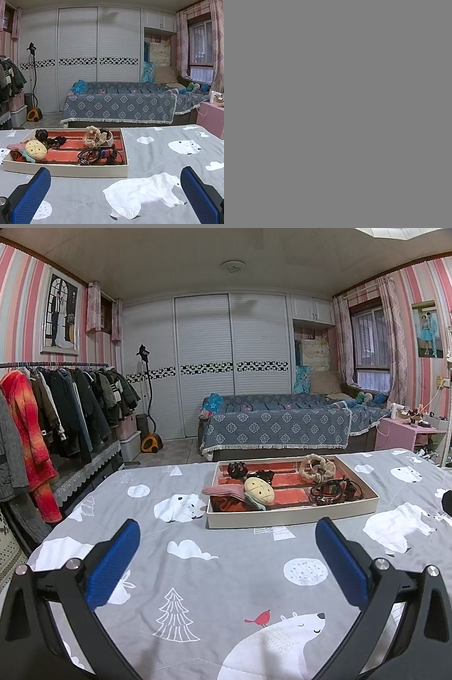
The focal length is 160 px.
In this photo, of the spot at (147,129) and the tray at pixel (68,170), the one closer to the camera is the tray at pixel (68,170).
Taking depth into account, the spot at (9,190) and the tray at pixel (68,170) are 0.16 metres apart.
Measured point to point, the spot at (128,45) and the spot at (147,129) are 3.32 metres apart.
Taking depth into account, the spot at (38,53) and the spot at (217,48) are 3.68 metres apart.
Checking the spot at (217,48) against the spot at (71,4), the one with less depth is the spot at (217,48).
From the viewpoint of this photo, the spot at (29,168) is 0.33 metres away.
